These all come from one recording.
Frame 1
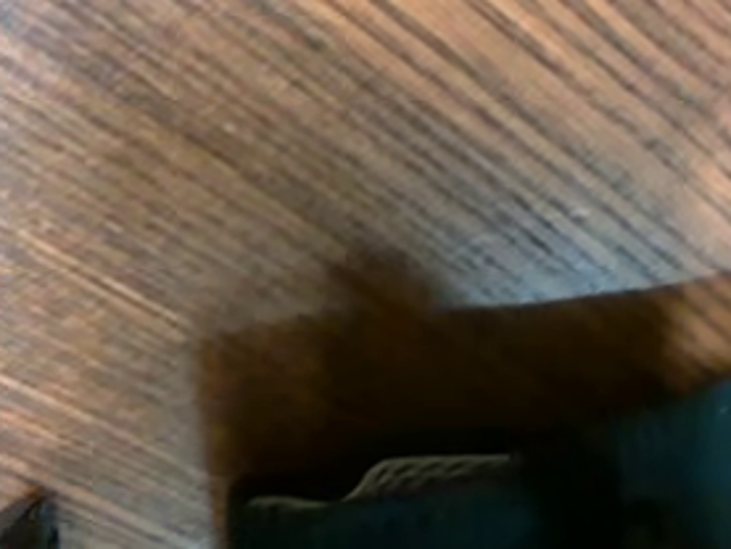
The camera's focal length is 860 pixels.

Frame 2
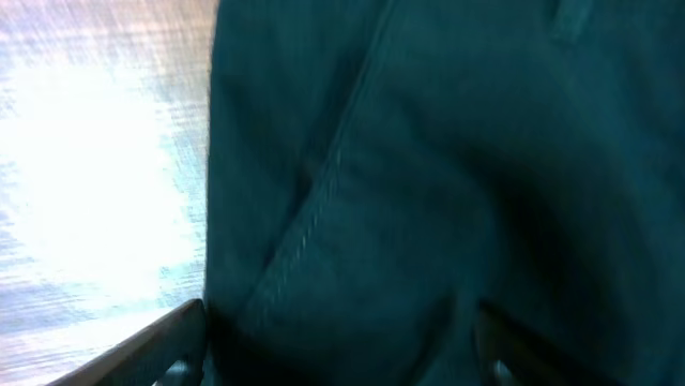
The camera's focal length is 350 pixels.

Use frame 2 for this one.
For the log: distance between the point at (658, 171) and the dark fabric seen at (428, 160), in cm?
9 centimeters
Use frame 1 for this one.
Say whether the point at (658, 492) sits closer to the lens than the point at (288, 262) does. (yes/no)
no
